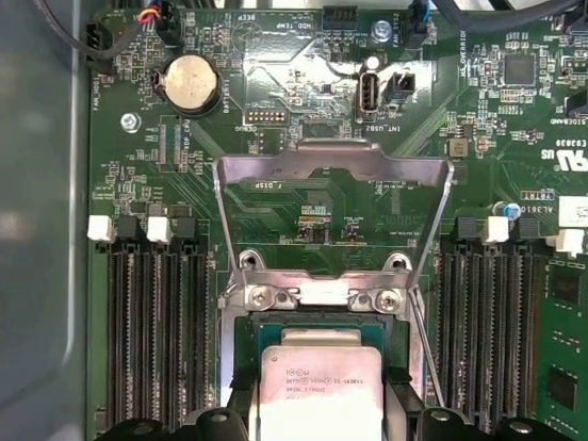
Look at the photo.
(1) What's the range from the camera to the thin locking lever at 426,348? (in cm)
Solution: 15.7 centimetres
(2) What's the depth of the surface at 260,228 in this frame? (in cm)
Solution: 16.0 centimetres
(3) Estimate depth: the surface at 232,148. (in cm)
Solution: 16.1 centimetres
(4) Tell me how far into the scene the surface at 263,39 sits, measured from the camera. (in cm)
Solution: 16.0 centimetres
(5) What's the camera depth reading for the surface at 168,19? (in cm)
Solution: 14.7 centimetres
